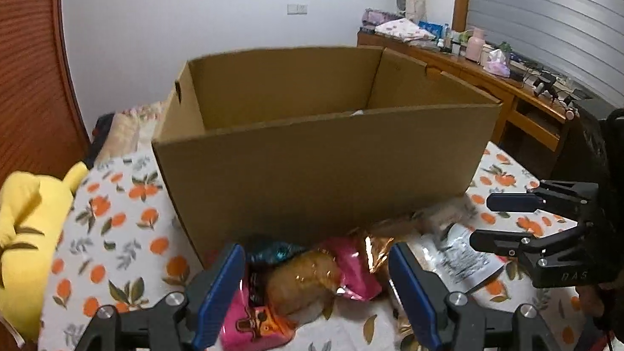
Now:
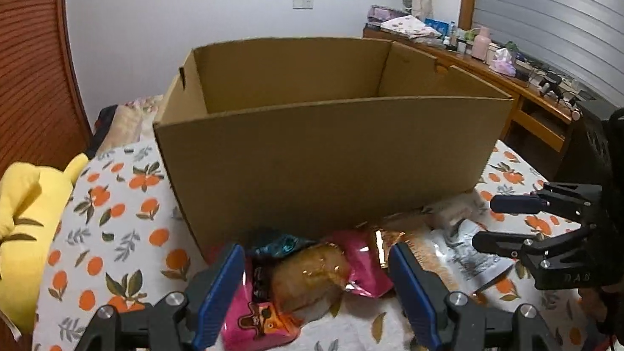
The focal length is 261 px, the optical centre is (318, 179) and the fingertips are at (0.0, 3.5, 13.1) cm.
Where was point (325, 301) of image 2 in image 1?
[318, 305]
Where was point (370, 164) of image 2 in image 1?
[360, 174]
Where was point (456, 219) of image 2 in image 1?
[446, 223]
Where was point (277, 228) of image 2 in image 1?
[271, 236]
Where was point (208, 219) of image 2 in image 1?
[206, 227]
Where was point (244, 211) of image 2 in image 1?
[240, 220]
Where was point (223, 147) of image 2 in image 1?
[219, 163]
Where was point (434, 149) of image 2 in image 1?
[423, 157]
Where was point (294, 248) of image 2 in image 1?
[287, 255]
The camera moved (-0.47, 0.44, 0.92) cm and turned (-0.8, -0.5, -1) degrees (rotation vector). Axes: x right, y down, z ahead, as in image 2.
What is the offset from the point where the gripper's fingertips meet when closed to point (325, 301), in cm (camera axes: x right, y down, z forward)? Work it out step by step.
Match in image 1: (318, 305)
Lens distortion: small
Without the rotation = (318, 305) rotated by (0.8, 0.5, 1) degrees = (318, 301)
Disparity in x = 318 − 325 = -7 px, too small to triangulate
Estimated depth ≈ 16.3 cm
Right of the camera ≈ 0.5 cm
Down from the camera ≈ 8.3 cm
Offset = (right, down, depth) − fingertips = (0.5, 8.3, 16.3) − (0.0, 3.5, 13.1) = (0.5, 4.8, 3.2) cm
Between the fingers? no
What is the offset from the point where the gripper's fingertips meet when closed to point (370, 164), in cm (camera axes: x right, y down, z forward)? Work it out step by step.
Match in image 1: (360, 174)
Lens distortion: too large to triangulate
Estimated depth ≈ 17.7 cm
Right of the camera = (x − centre x) × depth / focal length = (370 − 318) × 17.7 / 261 = 3.5 cm
Down from the camera = (y − centre y) × depth / focal length = (164 − 179) × 17.7 / 261 = -1.0 cm
Offset = (right, down, depth) − fingertips = (3.5, -1.0, 17.7) − (0.0, 3.5, 13.1) = (3.5, -4.5, 4.6) cm
Between the fingers? no
